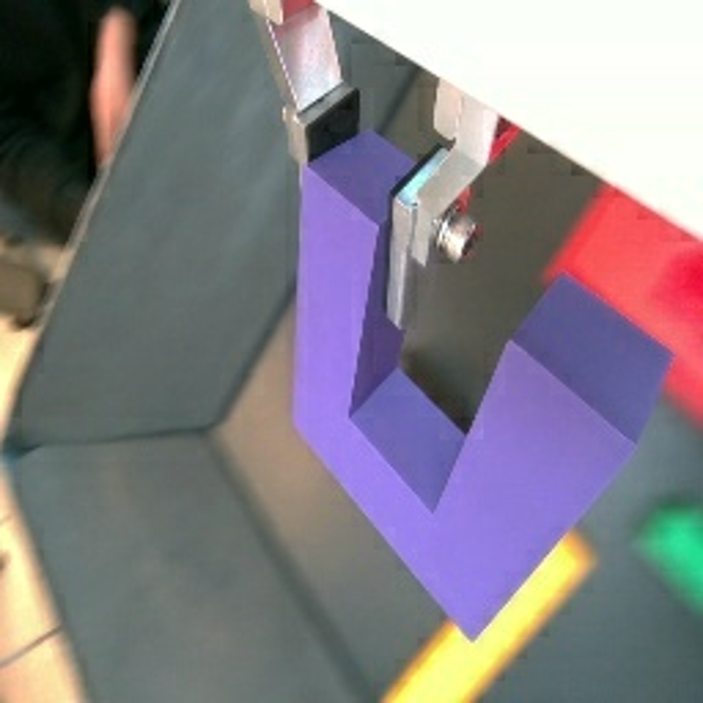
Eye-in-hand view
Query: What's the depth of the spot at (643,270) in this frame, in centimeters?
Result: 30.9
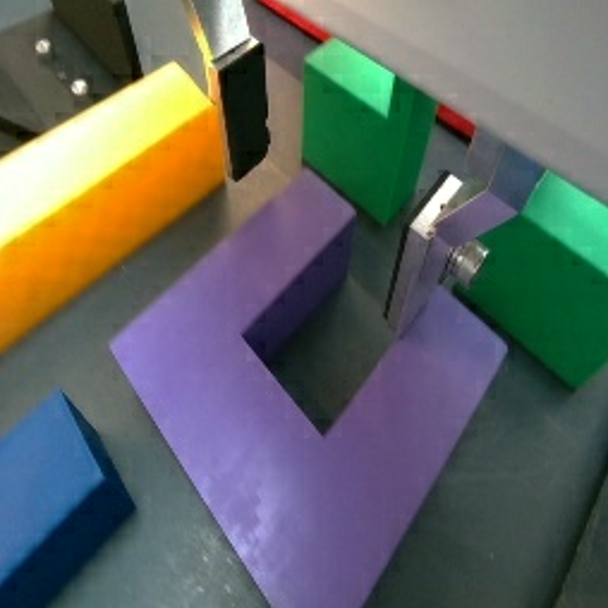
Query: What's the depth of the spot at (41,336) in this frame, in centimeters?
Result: 16.1
